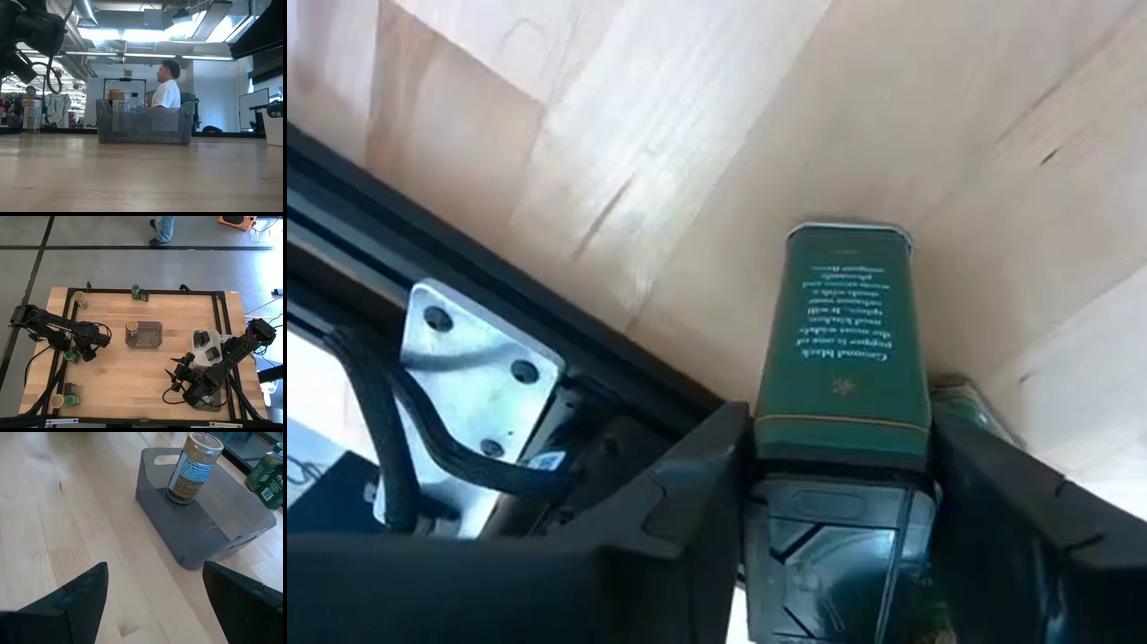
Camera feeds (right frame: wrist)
How far is it from the point at (x=817, y=26) over to the green tin at (x=840, y=337)? Answer in m.
Answer: 0.070 metres
I'd like the distance from the camera to the green tin at (x=840, y=337). Answer in m.
Answer: 0.104 metres
does the camera sit more than 0.2 metres from the point at (x=886, y=326)
(yes/no)
Answer: no
In terms of distance from the camera, does the point at (x=764, y=479) exceed the point at (x=817, y=26)? (yes/no)
Answer: no
How far back from the lens is the point at (x=814, y=299)? Answer in m.
Answer: 0.115 metres
Give an estimate of the distance between the point at (x=814, y=299) and the point at (x=886, y=326). Answer in m.
Answer: 0.016 metres
